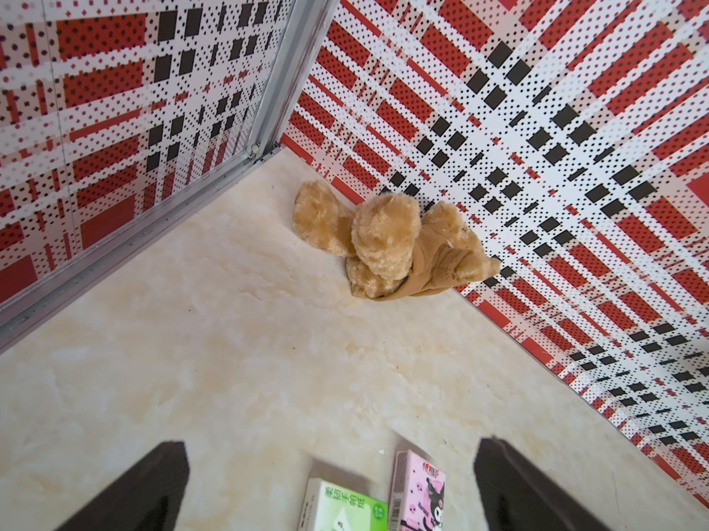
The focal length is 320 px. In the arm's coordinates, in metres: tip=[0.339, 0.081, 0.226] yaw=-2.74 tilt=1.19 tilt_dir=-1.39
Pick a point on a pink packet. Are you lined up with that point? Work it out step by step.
Pink packet: at (419, 506)
Where the gripper would land if lowered vertically: (192, 507)
Gap right in the image ≈ 0.205 m
Gap up in the image ≈ 0.005 m
Image right, in the arm's axes = (cos(yaw), sin(yaw)) = (cos(-2.74), sin(-2.74)) = (-0.920, -0.391)
Image up, in the arm's axes = (-sin(yaw), cos(yaw)) = (0.391, -0.920)
Move = gap right × image right + gap up × image up = 0.205 × (-0.920, -0.391) + 0.005 × (0.391, -0.920) = (-0.187, -0.085) m
Goal = tip + move = (0.339, 0.081) + (-0.187, -0.085) = (0.152, -0.004) m
Length of the move = √((-0.187)² + (-0.085)²) = 0.205 m
Lined up (within 0.02 m)? 0.205 ≥ 0.02, so no
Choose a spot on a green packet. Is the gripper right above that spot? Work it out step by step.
Green packet: at (341, 524)
Where the gripper would land if lowered vertically: (192, 507)
Gap right in the image ≈ 0.117 m
Gap up in the image ≈ -0.008 m
Image right, in the arm's axes = (cos(yaw), sin(yaw)) = (cos(-2.74), sin(-2.74)) = (-0.920, -0.391)
Image up, in the arm's axes = (-sin(yaw), cos(yaw)) = (0.391, -0.920)
Move = gap right × image right + gap up × image up = 0.117 × (-0.920, -0.391) + (-0.008) × (0.391, -0.920) = (-0.111, -0.038) m
Goal = tip + move = (0.339, 0.081) + (-0.111, -0.038) = (0.228, 0.043) m
Length of the move = √((-0.111)² + (-0.038)²) = 0.117 m
Lined up (within 0.02 m)? 0.117 ≥ 0.02, so no
